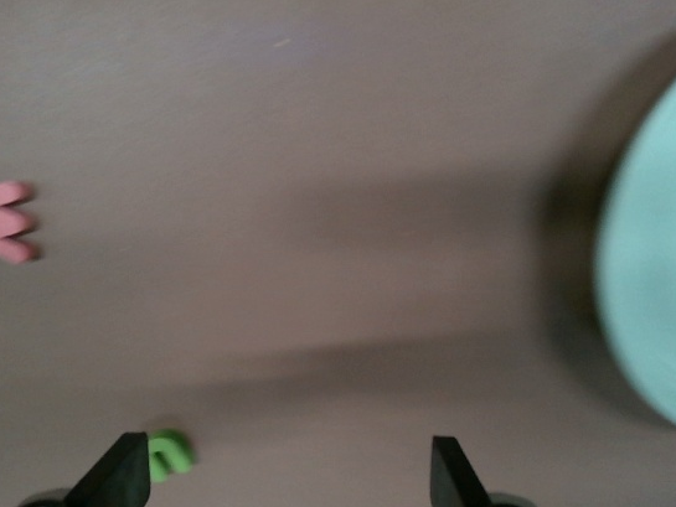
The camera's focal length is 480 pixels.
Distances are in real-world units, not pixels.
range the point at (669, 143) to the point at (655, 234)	3.9 cm
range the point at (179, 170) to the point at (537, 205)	15.7 cm
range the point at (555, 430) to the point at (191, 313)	19.0 cm
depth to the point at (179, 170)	20.9 cm
